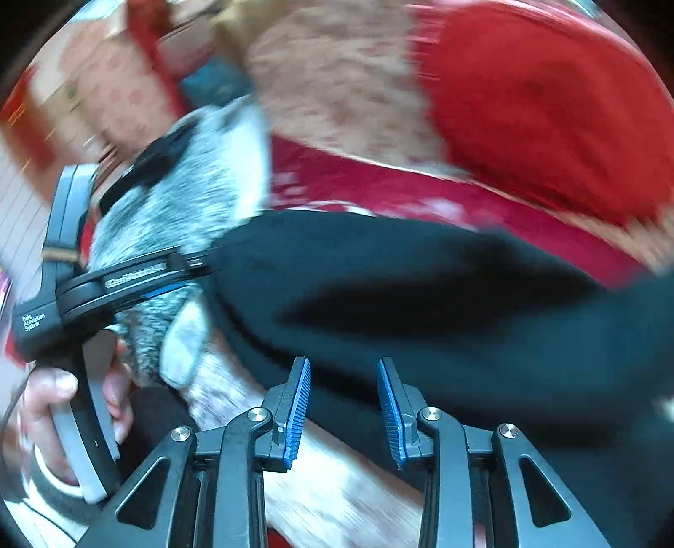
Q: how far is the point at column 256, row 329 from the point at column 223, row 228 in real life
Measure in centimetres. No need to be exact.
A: Around 19 cm
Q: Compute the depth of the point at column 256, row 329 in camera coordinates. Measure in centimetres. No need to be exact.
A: Around 20 cm
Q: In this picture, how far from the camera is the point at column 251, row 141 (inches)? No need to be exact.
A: Around 15 in
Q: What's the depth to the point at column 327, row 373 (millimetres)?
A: Around 168 mm
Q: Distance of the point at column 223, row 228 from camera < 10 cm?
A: Nope
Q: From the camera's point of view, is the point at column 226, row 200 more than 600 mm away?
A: Nope
